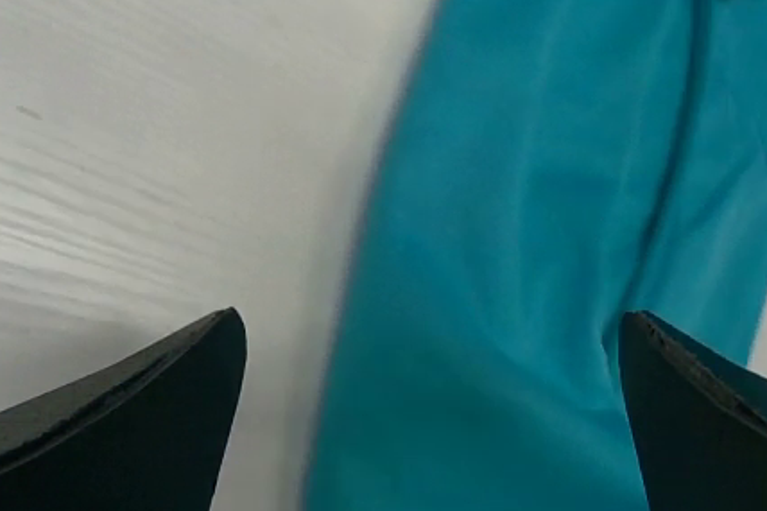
In this image, the fabric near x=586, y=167 sits on the gripper's right.
The fabric is at a depth of twenty-nine centimetres.
